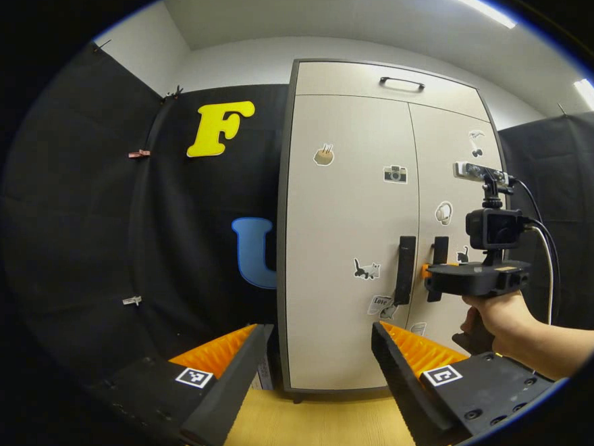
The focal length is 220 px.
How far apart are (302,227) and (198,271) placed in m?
0.621

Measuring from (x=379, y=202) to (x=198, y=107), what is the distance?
0.963 m

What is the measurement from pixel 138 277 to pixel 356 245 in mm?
920

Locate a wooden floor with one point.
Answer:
(325, 428)

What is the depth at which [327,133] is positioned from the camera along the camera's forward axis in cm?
39.1

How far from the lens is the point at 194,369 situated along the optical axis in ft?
0.254

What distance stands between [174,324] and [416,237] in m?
1.040

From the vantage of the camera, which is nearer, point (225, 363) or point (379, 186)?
point (225, 363)

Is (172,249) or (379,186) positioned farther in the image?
(172,249)

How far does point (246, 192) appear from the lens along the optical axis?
0.809 meters

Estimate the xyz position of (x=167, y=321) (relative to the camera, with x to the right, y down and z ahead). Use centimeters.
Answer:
(-62.4, 51.5, 77.8)

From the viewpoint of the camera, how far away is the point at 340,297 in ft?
1.264

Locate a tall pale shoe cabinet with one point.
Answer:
[352,249]

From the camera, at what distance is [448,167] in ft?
1.179

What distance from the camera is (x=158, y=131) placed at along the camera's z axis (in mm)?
779

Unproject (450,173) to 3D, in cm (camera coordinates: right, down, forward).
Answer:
(31.9, -12.1, 35.9)

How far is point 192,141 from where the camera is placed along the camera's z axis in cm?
80.5

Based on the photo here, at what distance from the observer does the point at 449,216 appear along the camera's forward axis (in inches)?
14.12

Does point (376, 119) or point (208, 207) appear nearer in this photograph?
point (376, 119)
